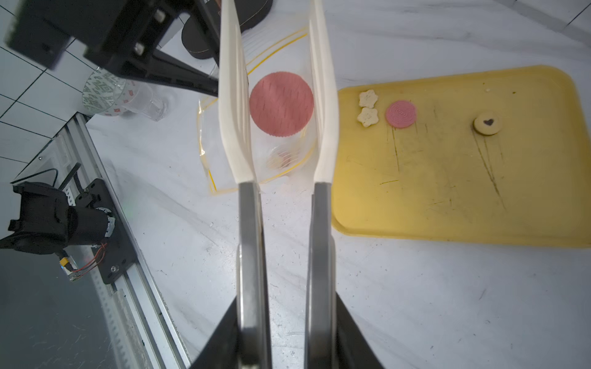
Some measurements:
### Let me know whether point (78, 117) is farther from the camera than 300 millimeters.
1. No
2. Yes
2.

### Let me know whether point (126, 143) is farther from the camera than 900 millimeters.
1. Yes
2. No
2.

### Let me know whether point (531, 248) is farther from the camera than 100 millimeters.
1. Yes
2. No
1.

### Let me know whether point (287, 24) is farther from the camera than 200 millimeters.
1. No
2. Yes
2.

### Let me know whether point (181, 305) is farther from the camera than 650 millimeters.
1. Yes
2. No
2.

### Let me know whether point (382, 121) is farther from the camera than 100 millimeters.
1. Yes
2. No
1.

